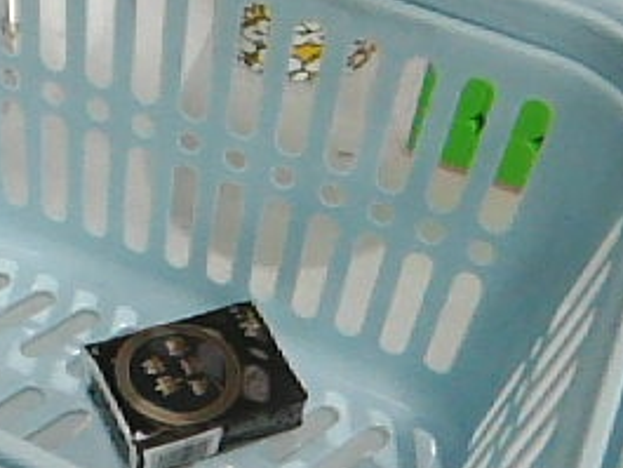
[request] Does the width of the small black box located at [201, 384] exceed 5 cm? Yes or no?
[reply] Yes
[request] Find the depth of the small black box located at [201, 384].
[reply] 439 mm
